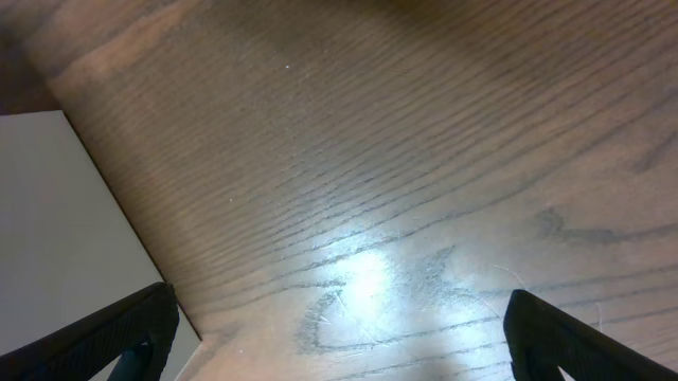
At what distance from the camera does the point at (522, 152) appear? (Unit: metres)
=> ~0.181 metres
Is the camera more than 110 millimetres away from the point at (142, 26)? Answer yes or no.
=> yes
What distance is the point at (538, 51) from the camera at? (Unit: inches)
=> ~6.5 inches
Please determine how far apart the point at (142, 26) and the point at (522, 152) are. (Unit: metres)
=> ~0.220 metres
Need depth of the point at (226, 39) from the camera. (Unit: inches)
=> ~7.3 inches
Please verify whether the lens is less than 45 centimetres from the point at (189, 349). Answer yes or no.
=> yes
